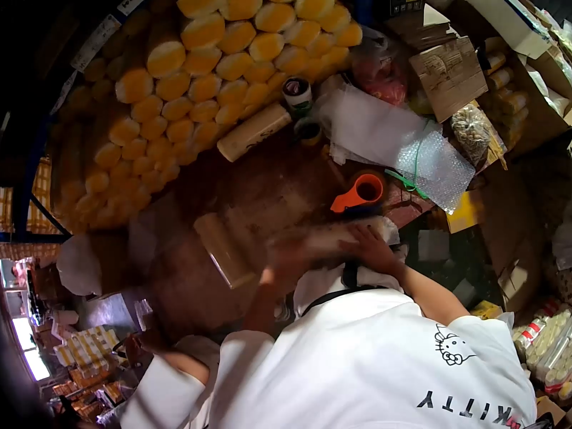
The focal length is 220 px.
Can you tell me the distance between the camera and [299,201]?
64.9 cm

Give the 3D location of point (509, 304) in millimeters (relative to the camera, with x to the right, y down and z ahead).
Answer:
(1524, 651, 812)

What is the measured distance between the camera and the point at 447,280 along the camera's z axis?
103.1 centimetres

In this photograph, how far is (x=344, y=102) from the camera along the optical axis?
0.542 meters

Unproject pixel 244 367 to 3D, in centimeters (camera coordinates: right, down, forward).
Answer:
(-7.2, 22.6, 26.6)

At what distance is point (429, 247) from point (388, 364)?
117.0 cm

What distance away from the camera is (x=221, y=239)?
645 millimetres

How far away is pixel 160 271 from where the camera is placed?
74.9cm

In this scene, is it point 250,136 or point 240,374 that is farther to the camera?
point 250,136

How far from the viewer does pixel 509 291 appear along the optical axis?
81.1 cm

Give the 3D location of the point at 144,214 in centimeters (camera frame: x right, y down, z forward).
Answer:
(-59.6, -0.3, 78.1)

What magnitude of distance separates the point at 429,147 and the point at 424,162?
0.054m

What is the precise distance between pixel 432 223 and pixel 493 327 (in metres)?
0.998

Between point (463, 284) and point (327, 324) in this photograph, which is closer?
point (327, 324)

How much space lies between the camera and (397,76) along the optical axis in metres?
0.502

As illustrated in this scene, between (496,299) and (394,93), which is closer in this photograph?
(394,93)

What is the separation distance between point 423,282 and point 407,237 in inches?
37.47

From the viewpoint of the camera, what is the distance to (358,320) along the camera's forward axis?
10.79 inches

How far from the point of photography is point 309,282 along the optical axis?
0.496m

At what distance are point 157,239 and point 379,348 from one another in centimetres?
84.2

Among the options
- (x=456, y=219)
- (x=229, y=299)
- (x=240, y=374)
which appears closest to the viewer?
(x=240, y=374)

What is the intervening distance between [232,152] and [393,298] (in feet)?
1.878

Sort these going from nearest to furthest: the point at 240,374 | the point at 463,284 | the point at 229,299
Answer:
the point at 240,374 < the point at 229,299 < the point at 463,284
